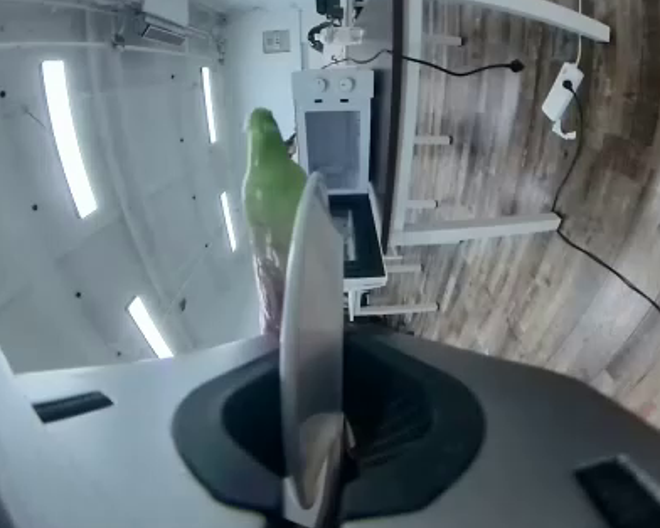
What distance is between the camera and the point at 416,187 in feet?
7.806

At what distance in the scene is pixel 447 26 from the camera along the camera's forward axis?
46.86 inches

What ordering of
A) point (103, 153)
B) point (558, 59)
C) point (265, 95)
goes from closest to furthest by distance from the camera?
point (558, 59) → point (103, 153) → point (265, 95)

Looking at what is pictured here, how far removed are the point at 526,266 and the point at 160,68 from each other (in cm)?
452.9

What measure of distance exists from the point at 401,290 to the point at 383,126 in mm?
2722

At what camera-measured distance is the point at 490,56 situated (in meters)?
0.932

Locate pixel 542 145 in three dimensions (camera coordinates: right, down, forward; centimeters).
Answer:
(91.7, -44.8, 80.4)

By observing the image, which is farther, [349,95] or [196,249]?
[196,249]

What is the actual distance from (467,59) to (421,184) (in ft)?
4.014

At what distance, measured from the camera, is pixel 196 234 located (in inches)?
164.96

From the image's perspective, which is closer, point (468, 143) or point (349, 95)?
point (349, 95)

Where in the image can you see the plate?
[312, 291]

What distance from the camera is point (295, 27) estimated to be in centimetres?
318.1

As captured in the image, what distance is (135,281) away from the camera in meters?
2.969

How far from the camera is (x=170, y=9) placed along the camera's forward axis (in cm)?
170.5

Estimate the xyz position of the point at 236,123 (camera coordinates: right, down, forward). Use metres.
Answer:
(-1.854, -2.631, 4.225)

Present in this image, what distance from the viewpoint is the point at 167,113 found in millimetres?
2925

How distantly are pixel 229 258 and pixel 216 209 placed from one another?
1.057m
